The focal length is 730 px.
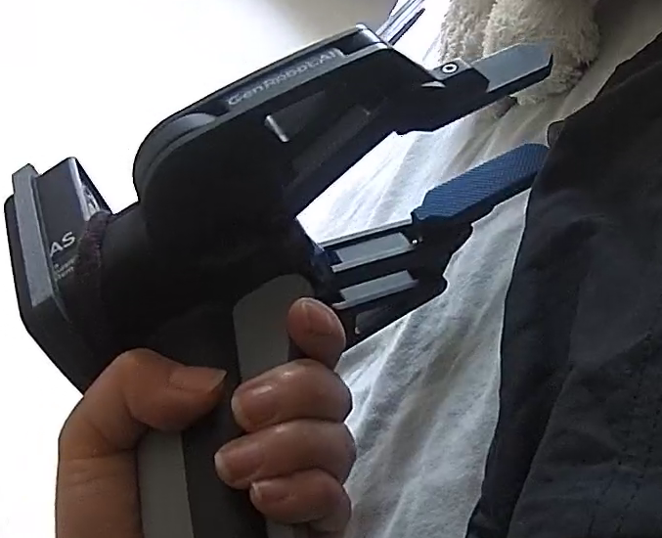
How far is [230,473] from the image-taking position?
8.17 inches

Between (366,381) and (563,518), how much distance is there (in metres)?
0.21

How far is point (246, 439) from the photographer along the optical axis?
0.698 ft

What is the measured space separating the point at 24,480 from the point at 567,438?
1606mm

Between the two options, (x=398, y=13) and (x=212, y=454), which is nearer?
(x=212, y=454)

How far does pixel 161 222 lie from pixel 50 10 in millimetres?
1952

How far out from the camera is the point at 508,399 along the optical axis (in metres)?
0.21

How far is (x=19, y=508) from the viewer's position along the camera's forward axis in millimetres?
1483

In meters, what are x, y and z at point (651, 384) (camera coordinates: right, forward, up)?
(0.073, 0.153, -0.025)

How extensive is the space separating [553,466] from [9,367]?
1.64 meters

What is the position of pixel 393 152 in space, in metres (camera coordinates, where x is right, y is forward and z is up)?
(0.055, 0.667, 0.108)

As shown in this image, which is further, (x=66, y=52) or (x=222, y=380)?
(x=66, y=52)

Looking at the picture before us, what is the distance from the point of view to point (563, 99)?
0.35 metres

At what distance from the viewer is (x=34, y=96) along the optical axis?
178.6 cm

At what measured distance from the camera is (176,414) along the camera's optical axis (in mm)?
219

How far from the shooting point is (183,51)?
2003 mm

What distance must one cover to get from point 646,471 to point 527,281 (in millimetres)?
106

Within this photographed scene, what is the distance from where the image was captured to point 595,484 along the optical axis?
0.464 feet

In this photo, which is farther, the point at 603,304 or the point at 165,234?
the point at 165,234

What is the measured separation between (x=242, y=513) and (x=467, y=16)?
353mm

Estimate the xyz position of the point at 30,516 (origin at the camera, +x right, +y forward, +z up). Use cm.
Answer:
(-70.5, 148.7, -51.9)

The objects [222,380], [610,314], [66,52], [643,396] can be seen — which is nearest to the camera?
[643,396]

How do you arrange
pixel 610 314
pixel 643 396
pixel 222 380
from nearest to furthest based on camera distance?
pixel 643 396, pixel 610 314, pixel 222 380
